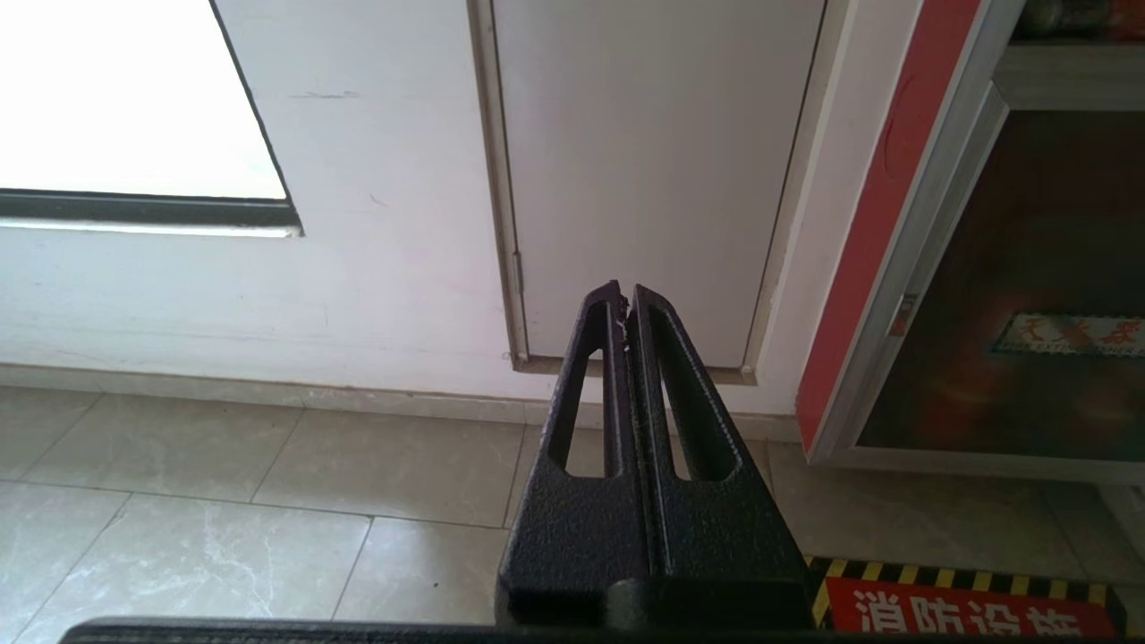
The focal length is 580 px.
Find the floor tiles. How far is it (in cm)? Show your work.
Pixel: (268, 528)
Opposite edges: (71, 571), (361, 545)
Apparent span = sqrt((361 - 71)**2 + (571 - 545)**2) = 291 px
Actual span ~ 62.2 cm
Distance from the camera = focal length * actual span / apparent span = 580 * 62.2 / 291 = 124.0 cm
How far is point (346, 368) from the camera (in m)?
1.457
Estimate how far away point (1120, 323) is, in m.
0.896
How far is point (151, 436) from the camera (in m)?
1.509
